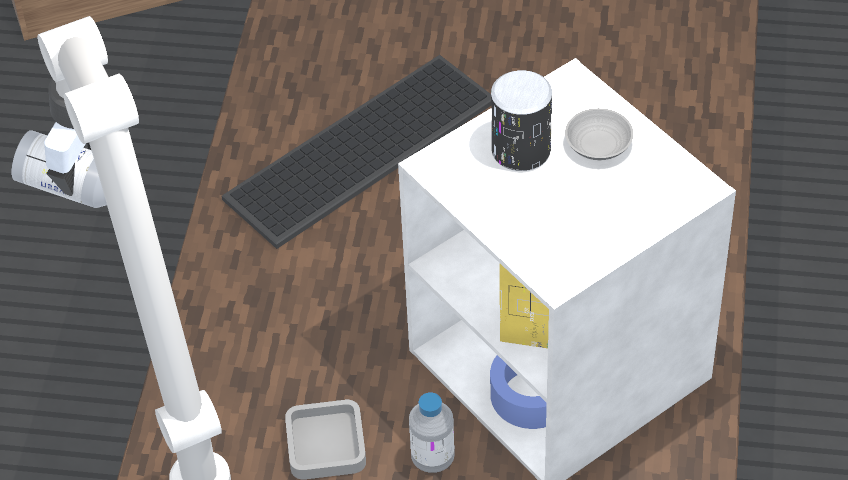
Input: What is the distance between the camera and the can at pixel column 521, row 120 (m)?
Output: 2.44
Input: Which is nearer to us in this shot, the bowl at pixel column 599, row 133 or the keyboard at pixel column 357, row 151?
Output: bowl
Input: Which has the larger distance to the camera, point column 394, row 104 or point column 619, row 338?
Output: point column 394, row 104
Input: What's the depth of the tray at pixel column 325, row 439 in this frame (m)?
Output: 2.73
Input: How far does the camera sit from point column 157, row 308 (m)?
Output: 2.43
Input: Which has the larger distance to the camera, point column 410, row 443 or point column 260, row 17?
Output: point column 260, row 17
